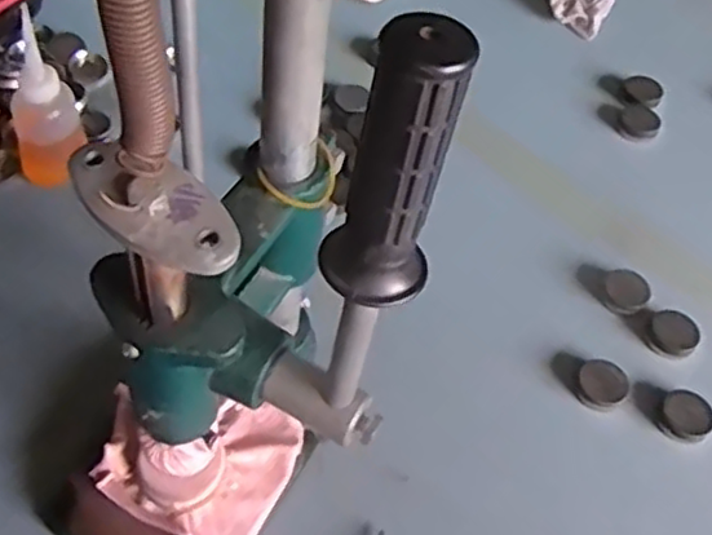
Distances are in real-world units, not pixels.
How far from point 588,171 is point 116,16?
0.549 meters

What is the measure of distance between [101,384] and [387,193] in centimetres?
35.2

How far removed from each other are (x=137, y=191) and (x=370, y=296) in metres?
0.090

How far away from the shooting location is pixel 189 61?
0.266 metres

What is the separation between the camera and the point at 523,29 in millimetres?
795

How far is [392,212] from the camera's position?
0.871ft

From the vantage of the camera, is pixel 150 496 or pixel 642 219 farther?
pixel 642 219

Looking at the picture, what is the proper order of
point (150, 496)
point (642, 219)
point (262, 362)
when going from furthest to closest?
point (642, 219), point (150, 496), point (262, 362)

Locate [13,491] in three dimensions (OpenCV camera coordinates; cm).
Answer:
(-21.8, 14.2, 51.6)

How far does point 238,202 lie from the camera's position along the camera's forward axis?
40.1 centimetres

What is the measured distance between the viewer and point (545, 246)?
24.95 inches

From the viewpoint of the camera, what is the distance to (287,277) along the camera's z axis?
45.6 cm

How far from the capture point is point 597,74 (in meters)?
0.775

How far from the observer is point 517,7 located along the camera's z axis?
817mm

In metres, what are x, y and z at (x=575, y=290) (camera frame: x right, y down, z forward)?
(0.157, 0.014, 0.625)

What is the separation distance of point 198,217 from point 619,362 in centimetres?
40.5

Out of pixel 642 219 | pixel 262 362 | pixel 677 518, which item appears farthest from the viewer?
pixel 642 219

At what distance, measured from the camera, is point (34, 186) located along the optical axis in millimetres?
635

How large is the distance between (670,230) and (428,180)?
0.480m

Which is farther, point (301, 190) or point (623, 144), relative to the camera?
point (623, 144)

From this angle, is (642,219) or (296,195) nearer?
(296,195)

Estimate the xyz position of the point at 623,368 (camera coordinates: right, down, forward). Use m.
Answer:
(0.181, 0.067, 0.600)

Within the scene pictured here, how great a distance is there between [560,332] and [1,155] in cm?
45.6
